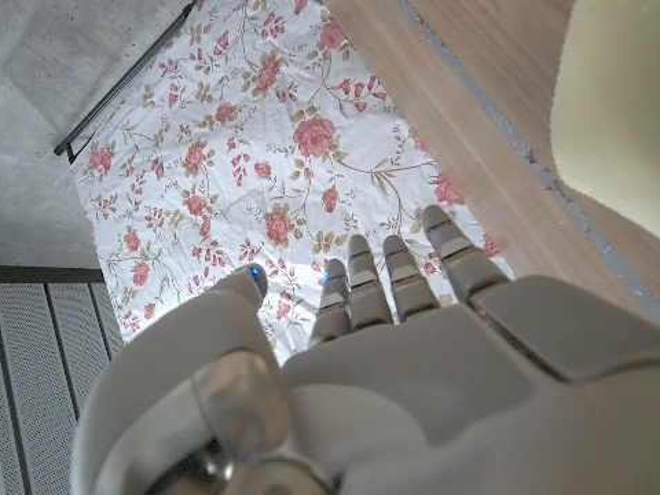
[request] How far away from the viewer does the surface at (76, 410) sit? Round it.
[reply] 44 inches
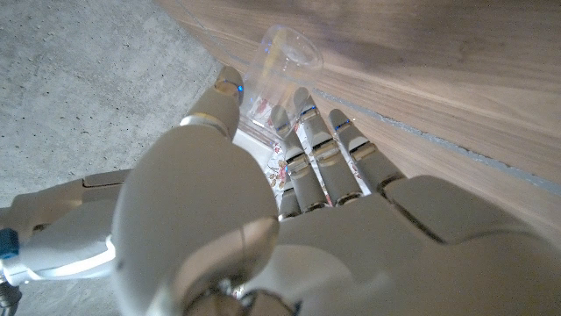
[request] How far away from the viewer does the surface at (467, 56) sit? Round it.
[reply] 4 inches
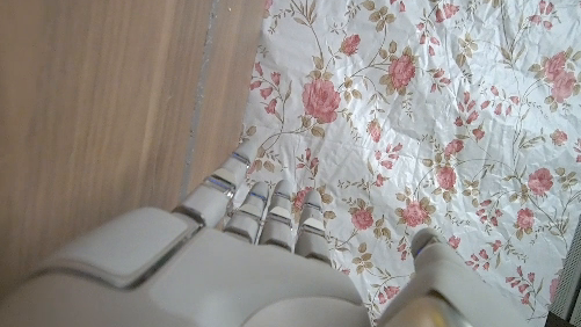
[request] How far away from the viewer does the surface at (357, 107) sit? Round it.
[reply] 21 inches
